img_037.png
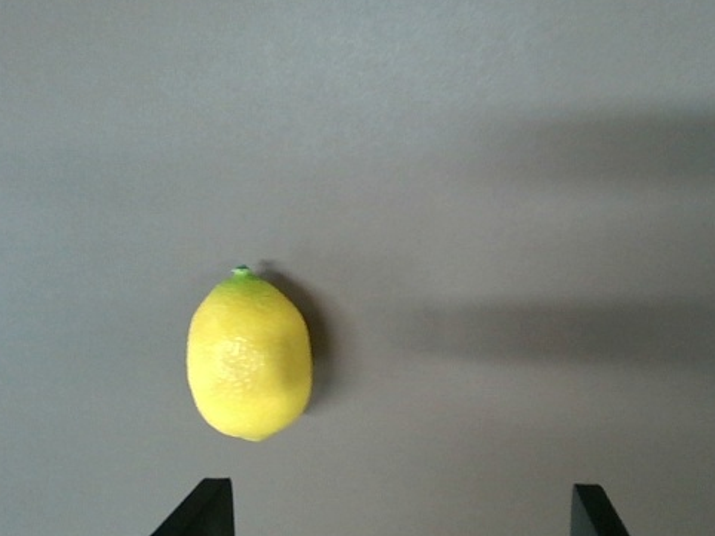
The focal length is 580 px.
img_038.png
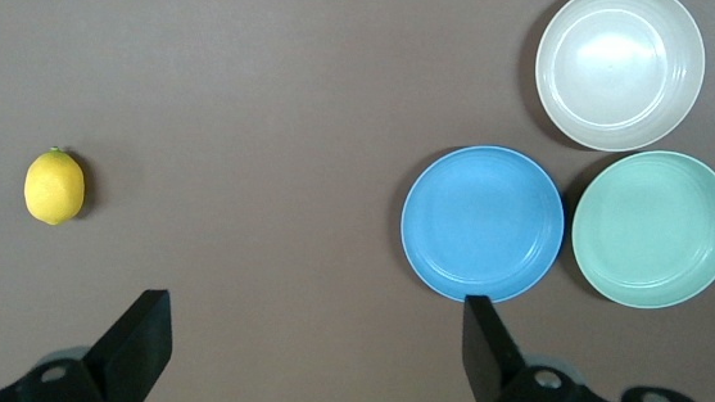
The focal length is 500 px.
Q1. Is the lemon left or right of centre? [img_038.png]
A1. left

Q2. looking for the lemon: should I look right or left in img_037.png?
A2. left

